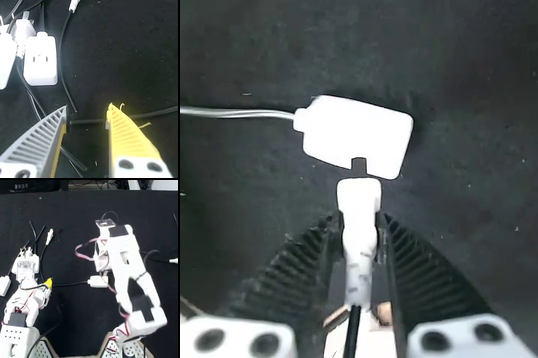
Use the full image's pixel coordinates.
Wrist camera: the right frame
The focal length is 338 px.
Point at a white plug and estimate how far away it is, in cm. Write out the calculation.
Pixel: (359, 197)
Opposite edges: (359, 178), (359, 304)
Size in the image = 304 - 178 = 126 px
Physical size ~ 4.4 cm
Distance = focal length * physical size / size in the image = 338 * 4.4 / 126 = 11.8 cm
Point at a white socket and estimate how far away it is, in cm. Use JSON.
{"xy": [355, 137], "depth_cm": 16.1}
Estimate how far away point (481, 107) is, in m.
0.17
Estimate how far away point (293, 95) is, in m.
0.17
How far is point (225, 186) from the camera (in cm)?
20.3
